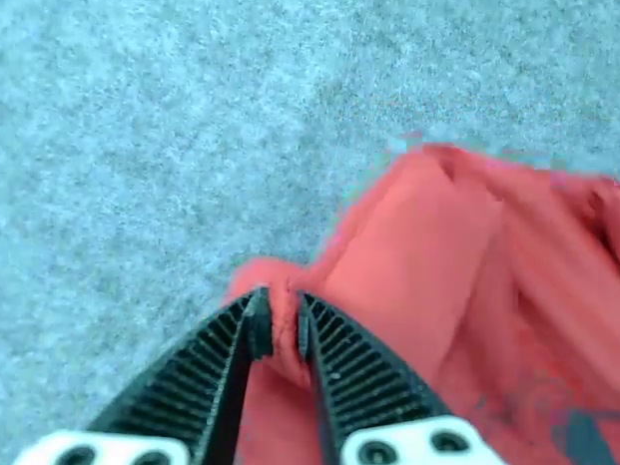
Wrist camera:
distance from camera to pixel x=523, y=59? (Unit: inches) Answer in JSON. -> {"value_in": 7.6}
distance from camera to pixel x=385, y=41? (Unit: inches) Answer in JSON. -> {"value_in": 7.4}
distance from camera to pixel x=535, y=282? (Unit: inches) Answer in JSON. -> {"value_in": 6.3}
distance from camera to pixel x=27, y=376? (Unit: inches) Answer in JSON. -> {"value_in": 5.8}
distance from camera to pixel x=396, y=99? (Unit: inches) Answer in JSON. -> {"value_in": 7.2}
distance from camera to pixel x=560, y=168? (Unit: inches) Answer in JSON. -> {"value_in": 7.3}
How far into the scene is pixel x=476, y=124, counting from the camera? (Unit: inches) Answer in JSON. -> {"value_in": 7.3}
